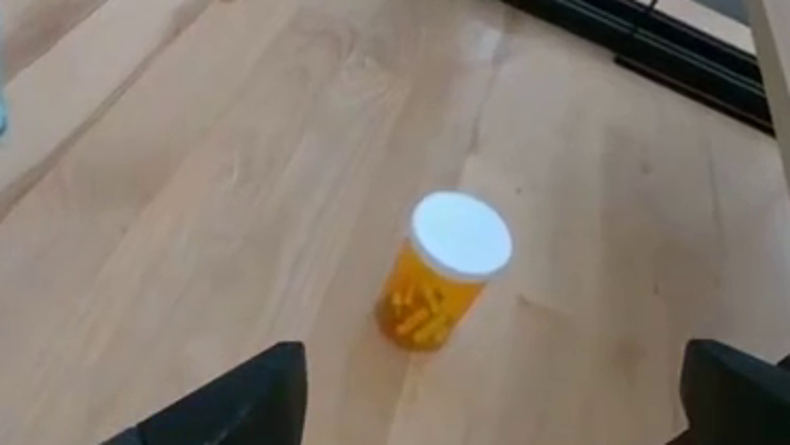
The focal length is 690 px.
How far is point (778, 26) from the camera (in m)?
0.336
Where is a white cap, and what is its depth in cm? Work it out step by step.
Position in the image: (458, 232)
Edge pixels: (414, 214), (507, 260)
Apparent size = √((507 − 414)² + (260 − 214)²) = 104 px
Actual size ≈ 4.3 cm
Depth = focal length × actual size ÷ apparent size = 690 × 4.3 ÷ 104 = 28.5 cm
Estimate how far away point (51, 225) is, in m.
0.298
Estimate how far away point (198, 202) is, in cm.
33.3
